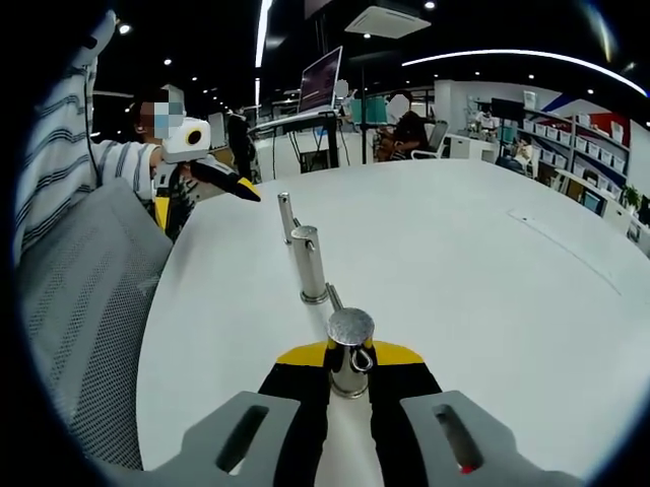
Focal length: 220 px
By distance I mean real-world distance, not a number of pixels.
A straight line from point (x=344, y=388) to point (x=229, y=307) would be 128 millimeters long.
Of point (x=229, y=307) and point (x=344, y=388), the camera is closer to point (x=344, y=388).
By my estimate, point (x=495, y=128) is 2807 millimeters from the camera.
The vector from point (x=378, y=149) to point (x=495, y=128) has a length of 2921 millimeters.
From the viewpoint of this photo, point (x=356, y=207) is 345 millimeters away.
